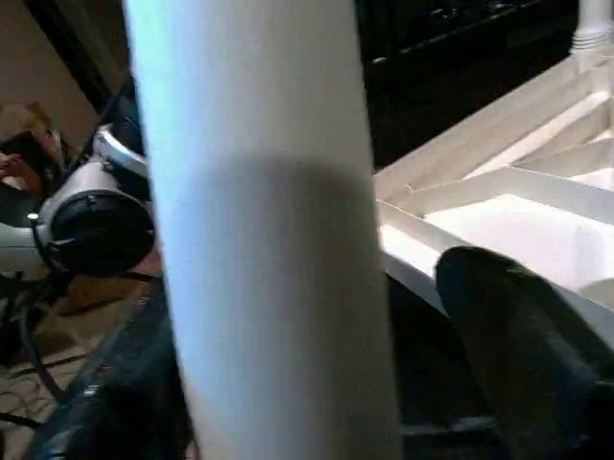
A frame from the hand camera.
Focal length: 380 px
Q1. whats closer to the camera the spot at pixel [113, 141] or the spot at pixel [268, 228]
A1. spot at pixel [268, 228]

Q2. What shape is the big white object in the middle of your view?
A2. It is a long, smooth cylinder.

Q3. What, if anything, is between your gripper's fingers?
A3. A white cylindrical piece

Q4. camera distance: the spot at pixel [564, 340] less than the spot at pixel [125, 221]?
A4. Yes

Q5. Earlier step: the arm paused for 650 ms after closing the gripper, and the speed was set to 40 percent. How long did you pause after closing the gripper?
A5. I paused for 650 ms after closing the gripper.

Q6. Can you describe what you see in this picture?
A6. A large white cylinder stands between dark gripper fingers, with a white ridged panel and post on the right and part of a robot arm and some cables on the left.

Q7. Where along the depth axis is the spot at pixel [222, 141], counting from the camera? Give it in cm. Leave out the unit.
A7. 6.1

